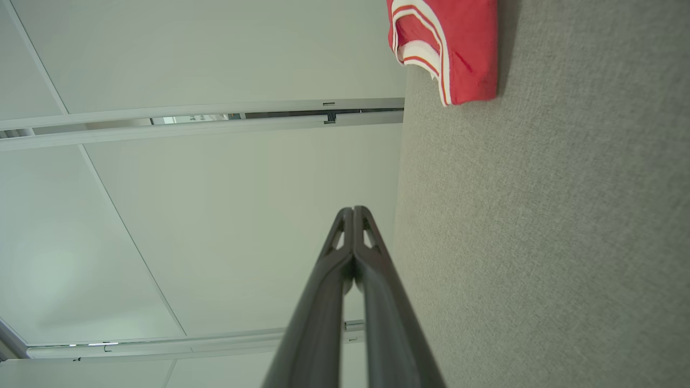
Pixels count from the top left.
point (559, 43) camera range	0.139 m.
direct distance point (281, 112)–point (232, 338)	1.082 m.
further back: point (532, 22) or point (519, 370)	Point (519, 370).
